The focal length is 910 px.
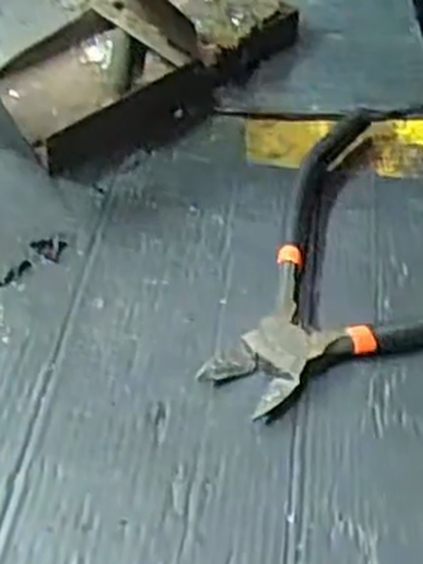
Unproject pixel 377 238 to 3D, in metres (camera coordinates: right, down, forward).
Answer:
(0.065, -0.017, 0.353)

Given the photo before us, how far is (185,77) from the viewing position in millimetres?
410

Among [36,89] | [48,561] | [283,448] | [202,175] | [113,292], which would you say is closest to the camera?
[48,561]

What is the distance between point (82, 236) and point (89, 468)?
103 millimetres

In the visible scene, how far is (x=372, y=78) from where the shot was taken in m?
0.430

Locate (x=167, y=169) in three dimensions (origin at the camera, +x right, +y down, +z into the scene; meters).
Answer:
(-0.018, -0.047, 0.379)

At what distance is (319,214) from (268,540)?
0.486 feet

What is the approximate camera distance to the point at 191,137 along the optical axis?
0.400 meters

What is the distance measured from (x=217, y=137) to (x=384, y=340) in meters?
0.141

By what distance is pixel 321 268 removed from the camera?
33.7 cm

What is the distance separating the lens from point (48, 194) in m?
0.364

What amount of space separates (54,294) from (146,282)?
3.2 centimetres

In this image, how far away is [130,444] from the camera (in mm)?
280

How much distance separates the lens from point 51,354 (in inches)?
11.99

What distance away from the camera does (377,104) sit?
1.358 feet

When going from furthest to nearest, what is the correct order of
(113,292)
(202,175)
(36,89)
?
(36,89), (202,175), (113,292)

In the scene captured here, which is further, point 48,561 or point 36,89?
point 36,89

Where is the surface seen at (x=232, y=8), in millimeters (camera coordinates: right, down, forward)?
(10, -133, 441)

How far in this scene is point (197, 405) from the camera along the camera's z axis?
291 mm

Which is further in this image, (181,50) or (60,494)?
(181,50)

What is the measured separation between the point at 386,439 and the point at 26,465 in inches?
4.29

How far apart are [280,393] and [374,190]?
121 mm
